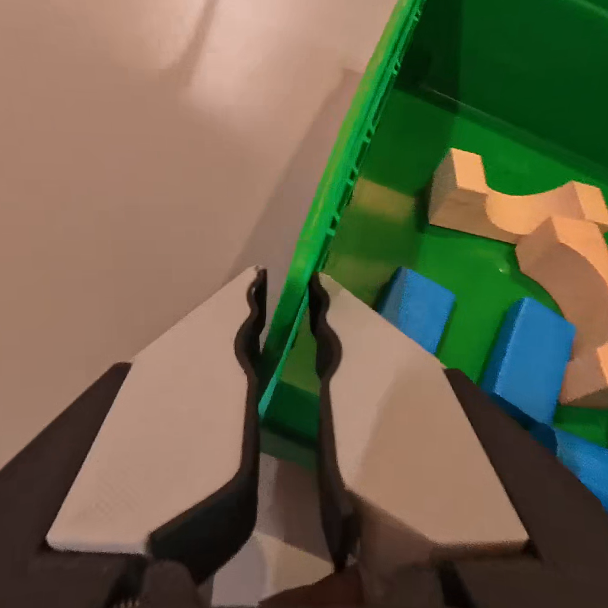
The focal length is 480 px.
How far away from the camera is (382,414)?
0.083 meters

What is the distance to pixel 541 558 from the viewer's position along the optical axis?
62 mm

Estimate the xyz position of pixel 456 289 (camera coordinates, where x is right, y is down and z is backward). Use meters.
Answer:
(0.077, -0.007, -0.245)

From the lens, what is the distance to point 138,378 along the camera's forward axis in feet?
0.294

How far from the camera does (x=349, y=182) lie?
16.3 cm

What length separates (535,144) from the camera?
1.077 ft

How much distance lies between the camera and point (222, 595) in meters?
0.155

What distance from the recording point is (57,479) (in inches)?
2.73

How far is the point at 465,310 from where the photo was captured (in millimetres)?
240

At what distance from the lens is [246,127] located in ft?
0.889

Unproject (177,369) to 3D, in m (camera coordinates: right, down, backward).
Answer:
(-0.025, 0.013, -0.093)
